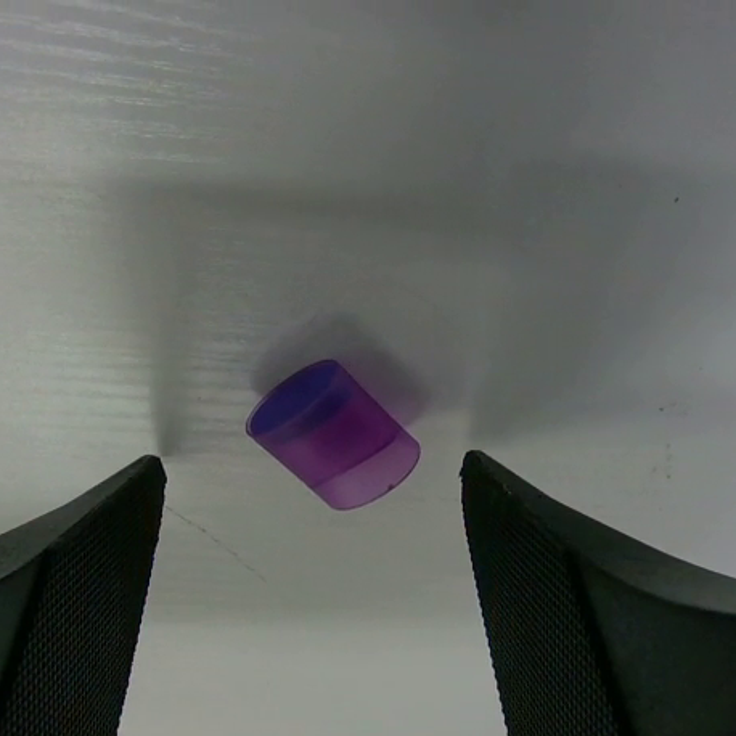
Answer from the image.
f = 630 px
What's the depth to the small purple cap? Approximately 5.2 in
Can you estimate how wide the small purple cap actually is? Approximately 1.0 in
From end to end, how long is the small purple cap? Approximately 1.4 in
